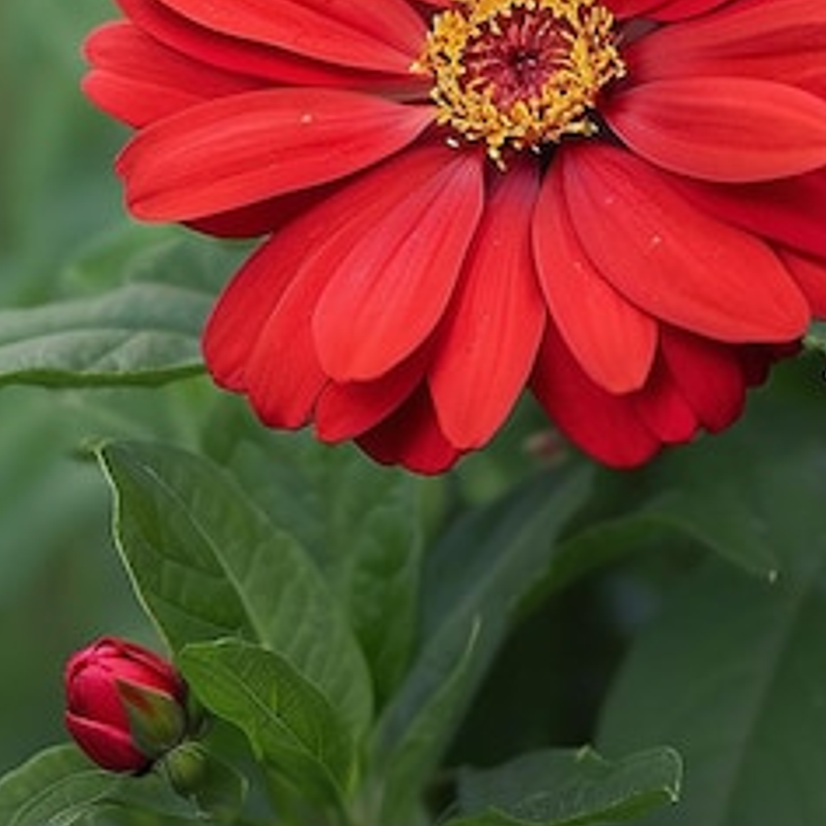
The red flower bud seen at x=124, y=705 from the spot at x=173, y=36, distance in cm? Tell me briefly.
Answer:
About 5.7 centimeters, straight-line.
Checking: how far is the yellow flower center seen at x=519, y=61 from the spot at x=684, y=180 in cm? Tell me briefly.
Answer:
My estimate is 2.8 centimeters.
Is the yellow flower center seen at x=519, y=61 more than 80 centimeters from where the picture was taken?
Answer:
No.
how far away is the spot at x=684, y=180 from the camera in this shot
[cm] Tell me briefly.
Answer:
Around 35.0 centimeters.
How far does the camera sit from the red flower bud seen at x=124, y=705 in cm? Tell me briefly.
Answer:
Estimated at 35.7 centimeters.
